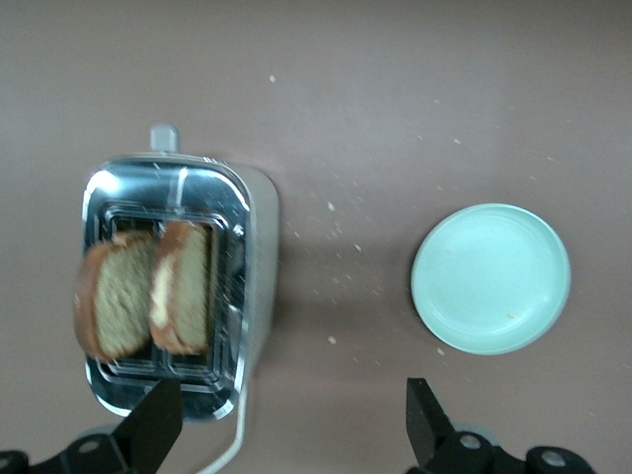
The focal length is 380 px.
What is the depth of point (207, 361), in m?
0.349
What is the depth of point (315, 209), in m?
0.504
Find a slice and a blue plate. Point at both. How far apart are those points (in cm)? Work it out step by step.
Slice: pixel (115, 274), depth ~ 31.2 cm
Blue plate: pixel (490, 285), depth ~ 50.8 cm
Gap across the image ~ 39.7 cm
Depth gap = 50.8 - 31.2 = 19.6 cm
Straight-line distance = sqrt(gap across the image**2 + depth gap**2) = sqrt(39.7**2 + 19.6**2) = 44.3 cm
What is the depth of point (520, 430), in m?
0.543
